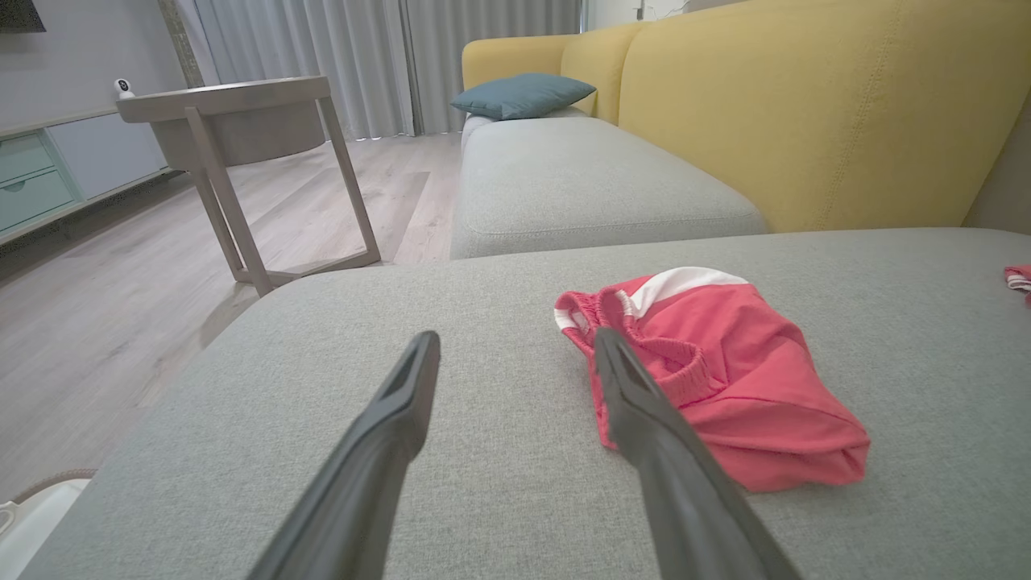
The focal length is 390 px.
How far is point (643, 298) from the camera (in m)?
0.288
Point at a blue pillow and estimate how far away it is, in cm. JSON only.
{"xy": [521, 93], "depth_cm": 160.1}
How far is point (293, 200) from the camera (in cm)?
201.1
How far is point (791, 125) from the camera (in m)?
0.656
